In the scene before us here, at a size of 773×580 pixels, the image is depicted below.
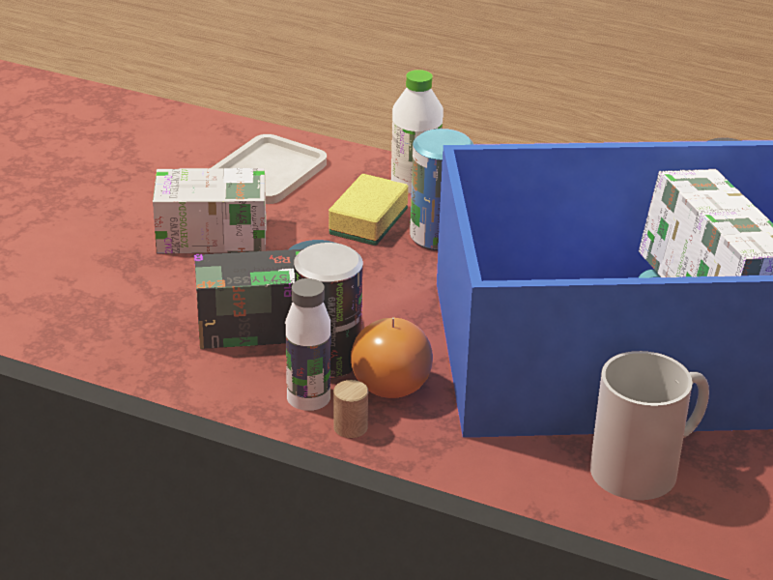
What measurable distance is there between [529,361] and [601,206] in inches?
10.80

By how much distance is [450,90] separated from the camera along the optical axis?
3.541 metres

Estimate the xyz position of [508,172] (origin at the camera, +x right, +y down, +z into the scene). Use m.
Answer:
(0.125, -0.120, 1.607)

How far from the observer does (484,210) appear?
163.0 cm

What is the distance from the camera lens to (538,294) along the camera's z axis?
138.8 centimetres

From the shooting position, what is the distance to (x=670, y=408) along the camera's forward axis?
135.2 centimetres

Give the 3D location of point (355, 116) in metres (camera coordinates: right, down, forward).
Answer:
(-0.069, -0.379, 3.426)

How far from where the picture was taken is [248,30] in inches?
148.94

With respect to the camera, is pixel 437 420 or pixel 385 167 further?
pixel 385 167

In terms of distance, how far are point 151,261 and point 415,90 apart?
1.175 feet

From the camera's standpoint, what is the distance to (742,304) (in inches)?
55.50

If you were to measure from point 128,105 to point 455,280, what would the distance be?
687 mm

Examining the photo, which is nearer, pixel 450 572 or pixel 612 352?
pixel 450 572

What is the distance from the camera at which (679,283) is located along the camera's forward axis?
4.569ft

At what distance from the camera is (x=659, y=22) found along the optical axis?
3872 mm

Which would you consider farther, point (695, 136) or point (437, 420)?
point (695, 136)

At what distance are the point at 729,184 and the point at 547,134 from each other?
1.810m
